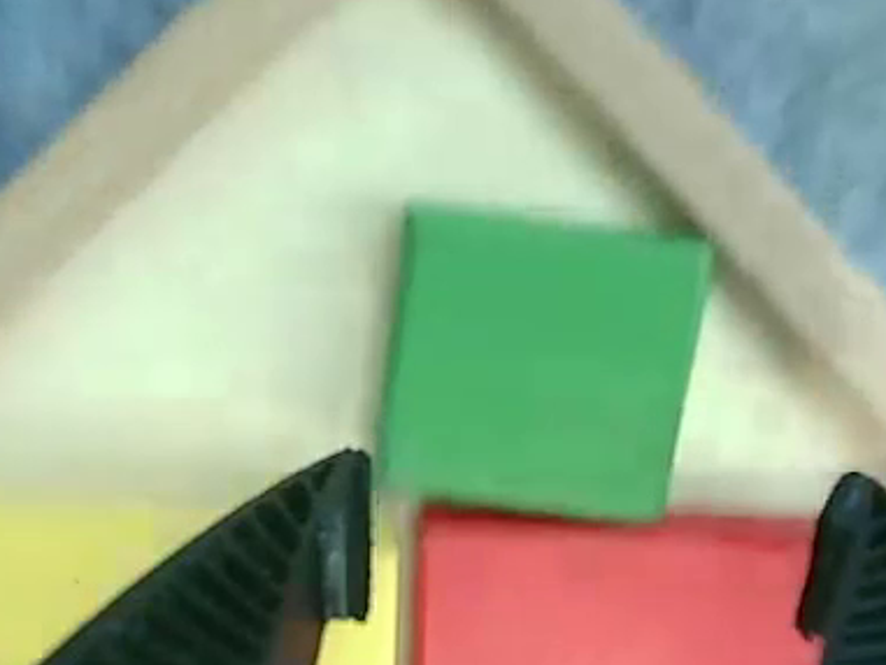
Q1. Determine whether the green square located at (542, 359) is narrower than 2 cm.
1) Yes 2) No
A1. 2)

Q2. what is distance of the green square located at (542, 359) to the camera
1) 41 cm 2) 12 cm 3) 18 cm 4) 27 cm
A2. 2)

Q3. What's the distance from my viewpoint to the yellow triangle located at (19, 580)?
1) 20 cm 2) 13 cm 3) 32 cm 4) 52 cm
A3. 2)

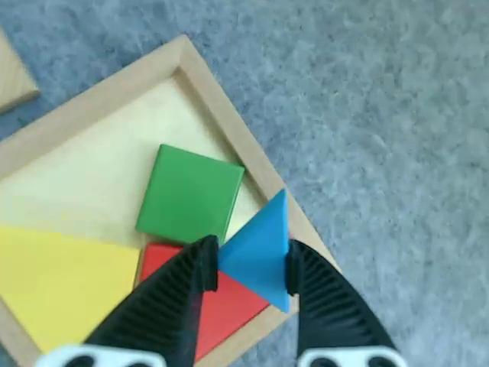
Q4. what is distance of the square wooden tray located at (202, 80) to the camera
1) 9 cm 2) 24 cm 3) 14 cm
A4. 3)

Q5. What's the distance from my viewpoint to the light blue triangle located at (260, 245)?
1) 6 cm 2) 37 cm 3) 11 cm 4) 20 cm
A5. 3)

